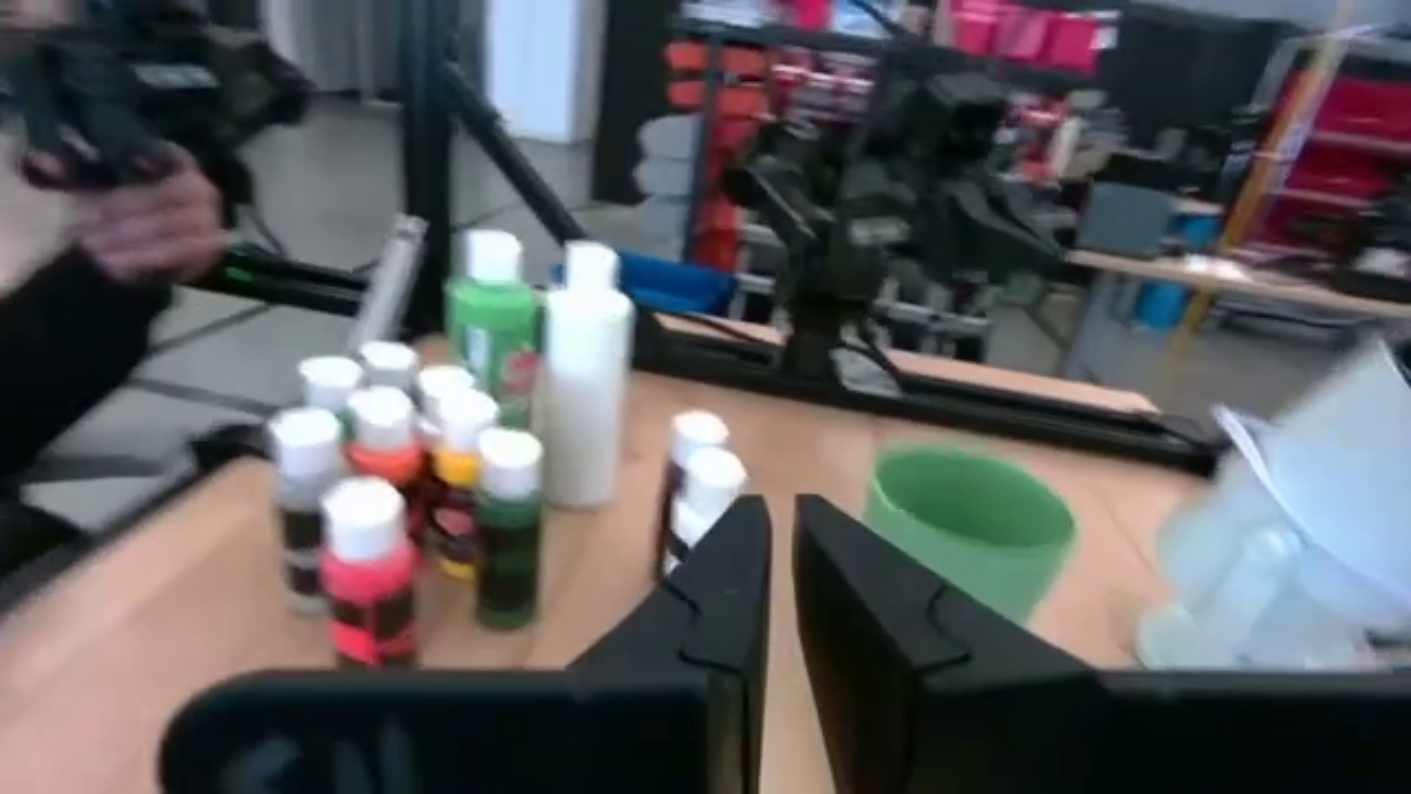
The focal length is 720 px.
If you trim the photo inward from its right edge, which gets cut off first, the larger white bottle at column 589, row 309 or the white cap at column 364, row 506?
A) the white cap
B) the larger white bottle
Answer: B
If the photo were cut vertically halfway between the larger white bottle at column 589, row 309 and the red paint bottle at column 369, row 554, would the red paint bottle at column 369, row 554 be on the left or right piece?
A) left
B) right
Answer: A
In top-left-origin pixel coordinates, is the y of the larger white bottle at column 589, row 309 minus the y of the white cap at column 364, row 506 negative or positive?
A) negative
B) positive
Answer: A
